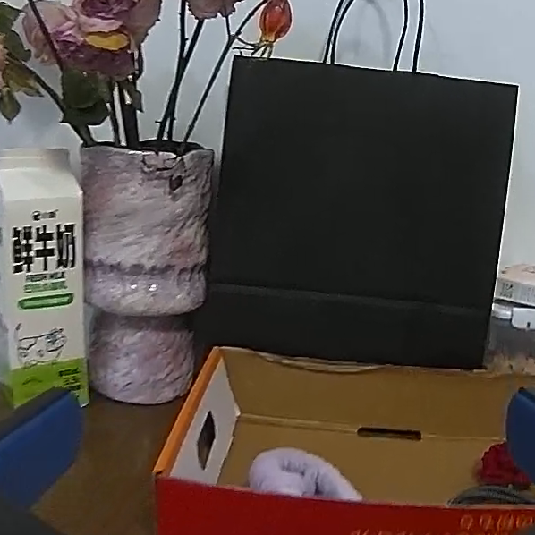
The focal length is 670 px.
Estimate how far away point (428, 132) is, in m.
0.570
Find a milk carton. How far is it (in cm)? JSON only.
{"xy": [37, 207], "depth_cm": 53.8}
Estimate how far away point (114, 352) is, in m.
0.610
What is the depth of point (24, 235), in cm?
53.5
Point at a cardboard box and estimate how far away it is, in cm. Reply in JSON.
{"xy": [410, 433], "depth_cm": 60.0}
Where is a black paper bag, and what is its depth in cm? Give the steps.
Position in the image: (354, 226)
Edges: (339, 359), (375, 70)
Apparent size = √((375 - 339)² + (359 - 70)²) = 291 px
True size ≈ 26.1 cm
Depth = focal length · true size / apparent size = 670 · 26.1 / 291 = 60.1 cm
